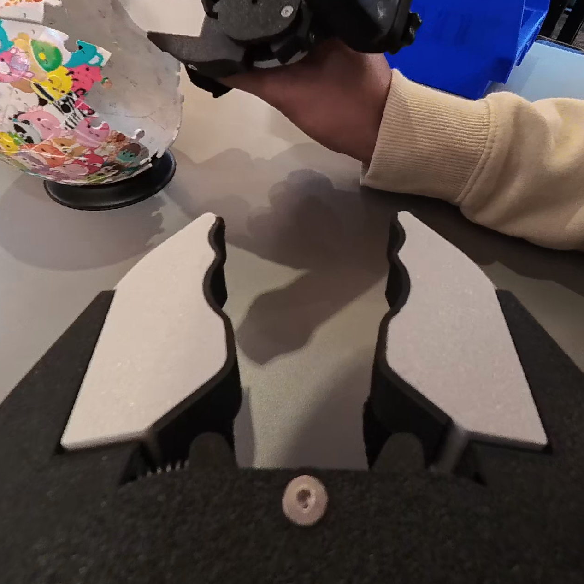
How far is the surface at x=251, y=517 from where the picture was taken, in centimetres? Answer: 5.2 cm.
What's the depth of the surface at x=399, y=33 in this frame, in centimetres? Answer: The surface at x=399, y=33 sits about 15.7 cm away.
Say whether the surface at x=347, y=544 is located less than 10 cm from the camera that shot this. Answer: yes
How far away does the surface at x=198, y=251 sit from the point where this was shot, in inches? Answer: 4.1 in, roughly.
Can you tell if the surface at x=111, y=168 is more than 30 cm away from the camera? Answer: no
